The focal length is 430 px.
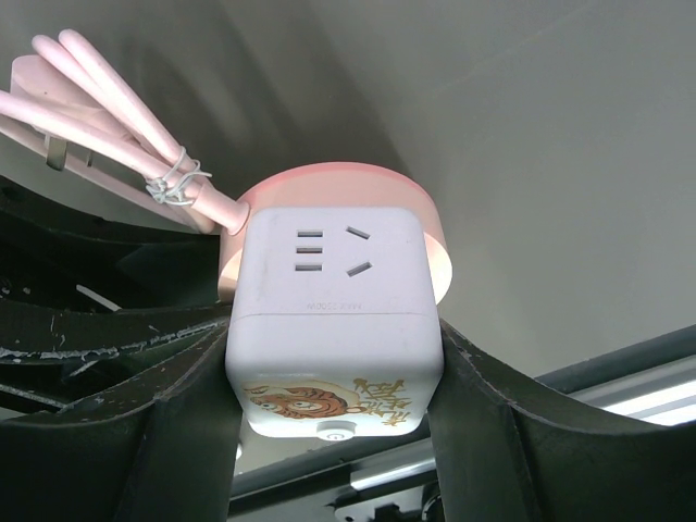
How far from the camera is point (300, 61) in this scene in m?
0.202

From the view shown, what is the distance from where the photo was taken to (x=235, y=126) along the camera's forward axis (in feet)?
0.717

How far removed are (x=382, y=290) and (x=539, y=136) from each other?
142 mm

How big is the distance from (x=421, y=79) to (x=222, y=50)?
9.6cm

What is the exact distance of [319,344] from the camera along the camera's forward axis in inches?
4.05

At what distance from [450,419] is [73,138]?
0.487ft

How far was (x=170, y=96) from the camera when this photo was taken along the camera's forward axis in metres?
0.215

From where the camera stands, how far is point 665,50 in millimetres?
183

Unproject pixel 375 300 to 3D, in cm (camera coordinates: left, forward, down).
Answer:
(-0.7, 11.0, 0.9)

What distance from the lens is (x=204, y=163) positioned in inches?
9.03

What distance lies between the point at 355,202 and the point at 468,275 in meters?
0.114

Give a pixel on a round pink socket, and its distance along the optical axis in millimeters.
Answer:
[338, 185], 157 millimeters

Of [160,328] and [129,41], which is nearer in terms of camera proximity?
[160,328]

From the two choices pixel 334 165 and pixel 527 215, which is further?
pixel 527 215

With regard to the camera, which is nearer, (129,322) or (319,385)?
(319,385)

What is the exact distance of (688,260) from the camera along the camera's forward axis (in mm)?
223

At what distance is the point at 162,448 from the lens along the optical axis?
0.224 feet

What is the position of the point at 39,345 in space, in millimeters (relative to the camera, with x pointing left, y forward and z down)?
(91, 124, 24)

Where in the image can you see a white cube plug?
[332, 327]
